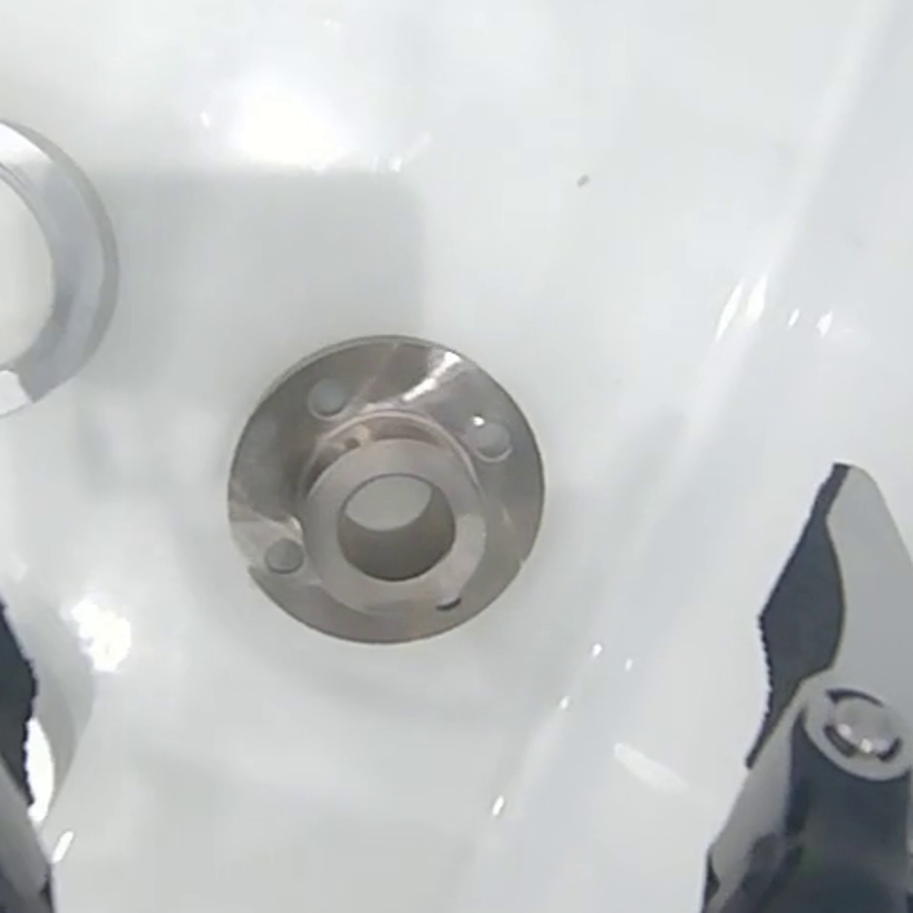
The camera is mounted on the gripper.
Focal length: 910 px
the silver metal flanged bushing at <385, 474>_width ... 2.2 inches
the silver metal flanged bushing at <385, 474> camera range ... 5.9 inches
